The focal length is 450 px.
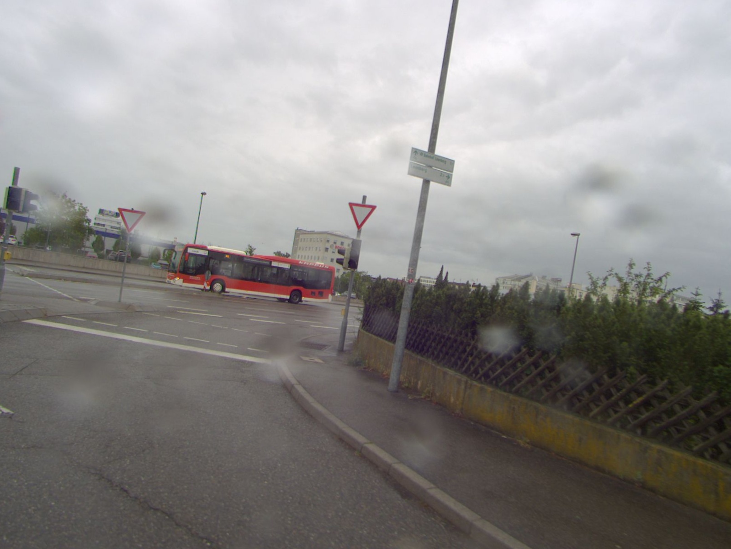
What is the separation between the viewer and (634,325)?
4860 millimetres

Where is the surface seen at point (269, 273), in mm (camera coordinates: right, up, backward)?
(-7282, 85, -34116)

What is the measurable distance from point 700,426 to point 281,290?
30.3 m

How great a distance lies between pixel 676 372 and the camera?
4.46m

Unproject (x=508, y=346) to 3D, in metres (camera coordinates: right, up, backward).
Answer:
(1.82, -0.88, -5.73)

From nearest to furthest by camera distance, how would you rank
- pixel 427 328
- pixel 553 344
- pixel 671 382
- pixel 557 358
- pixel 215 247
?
1. pixel 671 382
2. pixel 557 358
3. pixel 553 344
4. pixel 427 328
5. pixel 215 247

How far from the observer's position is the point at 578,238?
32.5m

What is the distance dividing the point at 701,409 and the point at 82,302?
1559cm

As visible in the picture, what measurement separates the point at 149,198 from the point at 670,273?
14238 millimetres

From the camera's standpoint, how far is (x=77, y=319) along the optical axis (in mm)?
10234

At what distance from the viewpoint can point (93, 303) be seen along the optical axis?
1386 centimetres

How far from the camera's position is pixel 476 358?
6050 millimetres

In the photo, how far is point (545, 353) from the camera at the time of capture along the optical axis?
544 centimetres

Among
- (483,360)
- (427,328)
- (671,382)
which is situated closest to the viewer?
(671,382)

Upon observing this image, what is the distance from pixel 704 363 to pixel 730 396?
51 cm

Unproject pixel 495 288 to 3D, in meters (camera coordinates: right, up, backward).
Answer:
(1.97, -0.21, -6.80)

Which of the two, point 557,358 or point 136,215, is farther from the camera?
point 136,215

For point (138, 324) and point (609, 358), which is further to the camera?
point (138, 324)

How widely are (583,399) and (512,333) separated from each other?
1.16 meters

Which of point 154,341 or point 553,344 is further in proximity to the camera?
point 154,341

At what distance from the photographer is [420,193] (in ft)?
23.6

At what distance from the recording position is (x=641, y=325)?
466cm

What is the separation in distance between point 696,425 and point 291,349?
8846 mm
